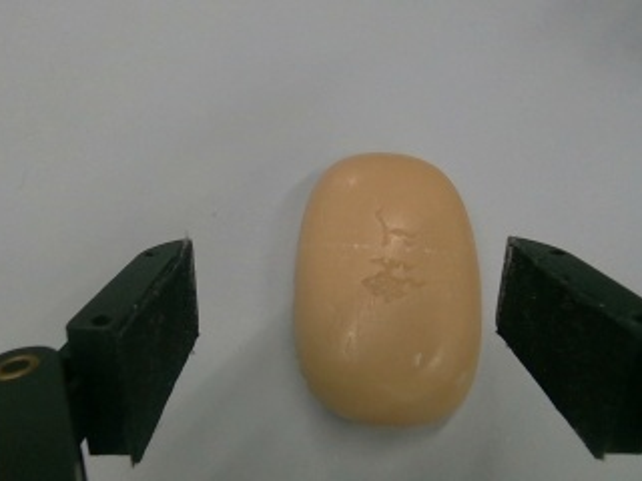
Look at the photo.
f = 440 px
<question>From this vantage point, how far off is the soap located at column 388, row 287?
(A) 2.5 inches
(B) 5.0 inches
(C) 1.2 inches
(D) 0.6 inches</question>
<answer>B</answer>
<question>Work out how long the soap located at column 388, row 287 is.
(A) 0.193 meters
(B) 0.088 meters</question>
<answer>B</answer>
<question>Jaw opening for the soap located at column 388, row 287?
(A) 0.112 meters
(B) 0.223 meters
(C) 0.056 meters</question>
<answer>C</answer>
